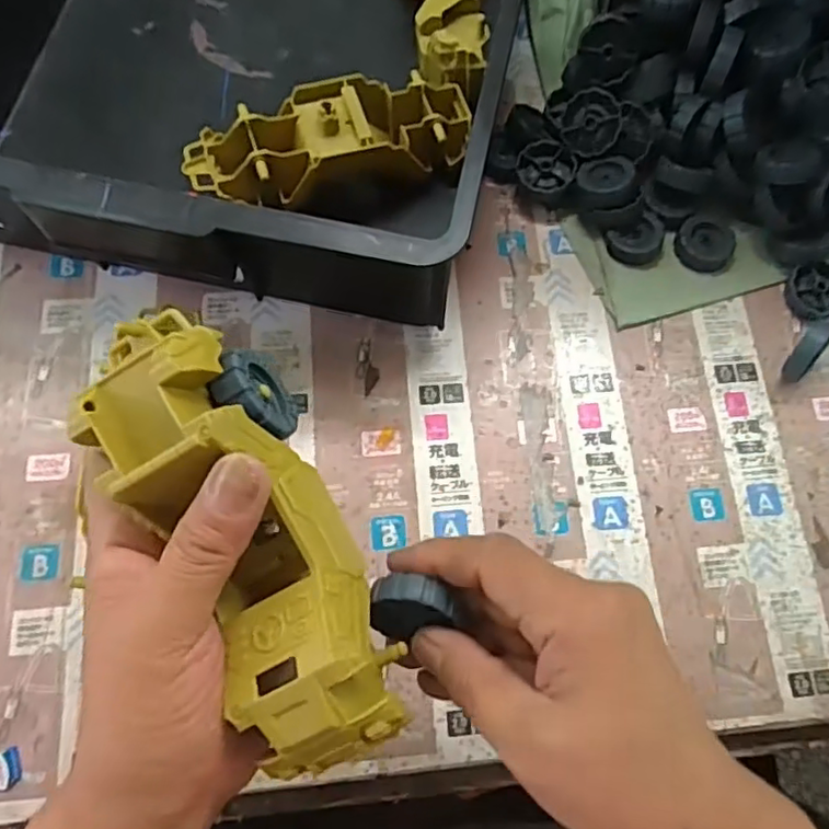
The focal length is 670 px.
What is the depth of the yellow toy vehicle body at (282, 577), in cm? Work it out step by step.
Edge pixels: (120, 322), (357, 758)
Actual span ~ 17.9 cm
Span in the image = sqrt((357 - 120)**2 + (758 - 322)**2) = 496 px
Distance from the camera = focal length * actual span / span in the image = 670 * 17.9 / 496 = 24.2 cm
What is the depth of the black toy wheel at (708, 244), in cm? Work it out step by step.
Edge pixels: (673, 244), (736, 244)
Actual span ~ 4.2 cm
Span in the image = 736 - 673 = 63 px
Distance from the camera = focal length * actual span / span in the image = 670 * 4.2 / 63 = 44.7 cm
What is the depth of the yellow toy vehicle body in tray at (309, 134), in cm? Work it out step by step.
Edge pixels: (182, 173), (470, 109)
Actual span ~ 19.1 cm
Span in the image = sqrt((470 - 182)**2 + (173 - 109)**2) = 295 px
Distance from the camera = focal length * actual span / span in the image = 670 * 19.1 / 295 = 43.4 cm
